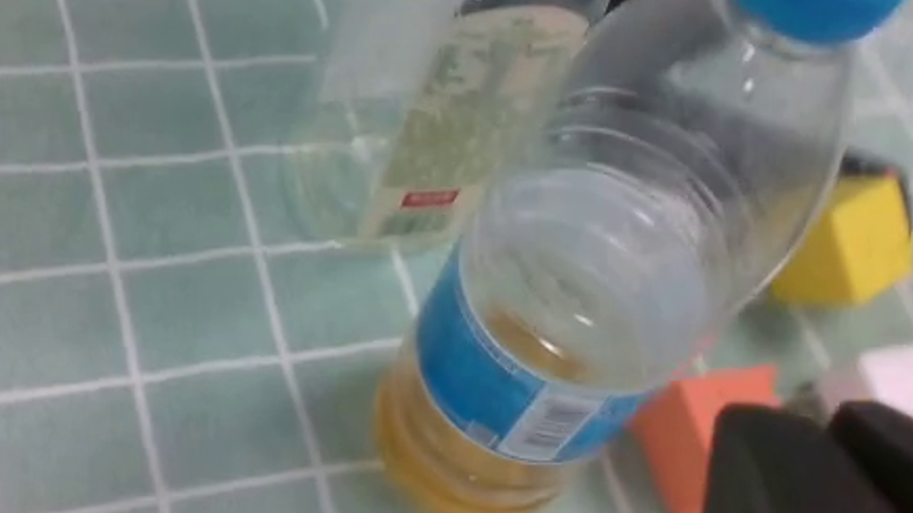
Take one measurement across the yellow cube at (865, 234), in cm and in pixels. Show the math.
Physical span ≈ 5.4 cm
Edge pixels: (824, 308), (902, 171)
Span in the image = sqrt((902 - 824)^2 + (308 - 171)^2) = 158 px
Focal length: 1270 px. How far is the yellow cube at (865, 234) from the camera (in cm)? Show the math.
Distance = focal length * physical span / span in the image = 1270 * 5.4 / 158 = 43.4 cm
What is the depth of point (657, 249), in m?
0.26
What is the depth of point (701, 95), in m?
0.24
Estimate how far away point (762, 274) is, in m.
0.27
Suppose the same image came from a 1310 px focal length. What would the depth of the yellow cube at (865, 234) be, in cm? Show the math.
Distance = focal length * physical span / span in the image = 1310 * 5.4 / 158 = 44.8 cm
